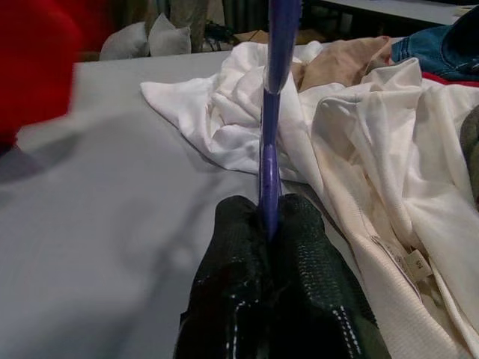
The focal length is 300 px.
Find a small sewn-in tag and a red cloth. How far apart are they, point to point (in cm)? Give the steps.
Small sewn-in tag: at (418, 265), depth ~ 16.4 cm
Red cloth: at (34, 81), depth ~ 22.8 cm
Offset across the image ~ 27.9 cm
Depth offset = 22.8 - 16.4 = 6.4 cm
Distance = sqrt(offset across the image**2 + depth offset**2) = sqrt(27.9**2 + 6.4**2) = 28.6 cm
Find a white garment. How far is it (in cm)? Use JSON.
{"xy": [373, 143], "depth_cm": 19.5}
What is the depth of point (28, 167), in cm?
28.7
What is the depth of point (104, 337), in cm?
15.8
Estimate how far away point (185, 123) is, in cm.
33.5
